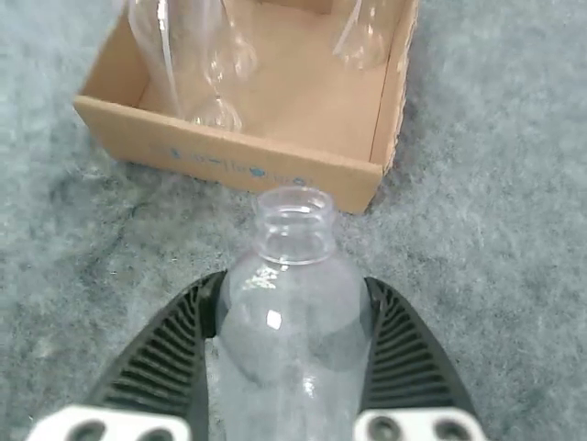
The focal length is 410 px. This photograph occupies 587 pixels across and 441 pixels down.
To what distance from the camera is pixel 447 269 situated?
22.5 cm

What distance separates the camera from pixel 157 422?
0.074m

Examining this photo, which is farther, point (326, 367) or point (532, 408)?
point (532, 408)

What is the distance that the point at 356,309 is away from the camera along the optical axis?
121 millimetres

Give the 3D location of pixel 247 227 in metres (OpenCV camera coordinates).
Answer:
(-0.030, 0.003, 0.232)

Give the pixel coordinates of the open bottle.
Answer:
[293, 221]

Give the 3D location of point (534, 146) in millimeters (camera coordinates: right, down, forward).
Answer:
(142, -46, 254)

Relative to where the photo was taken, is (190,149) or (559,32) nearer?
(190,149)

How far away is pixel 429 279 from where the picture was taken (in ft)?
0.730

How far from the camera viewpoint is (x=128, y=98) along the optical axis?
0.252 metres

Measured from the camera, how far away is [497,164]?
0.249 m

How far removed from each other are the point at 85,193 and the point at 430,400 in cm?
22.2

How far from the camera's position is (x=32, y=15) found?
29.8 cm

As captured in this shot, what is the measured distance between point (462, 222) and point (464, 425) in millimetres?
174

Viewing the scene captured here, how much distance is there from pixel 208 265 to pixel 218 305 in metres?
0.103

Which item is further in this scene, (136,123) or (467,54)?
(467,54)

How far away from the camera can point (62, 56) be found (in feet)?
0.913

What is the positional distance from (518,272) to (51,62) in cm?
31.8
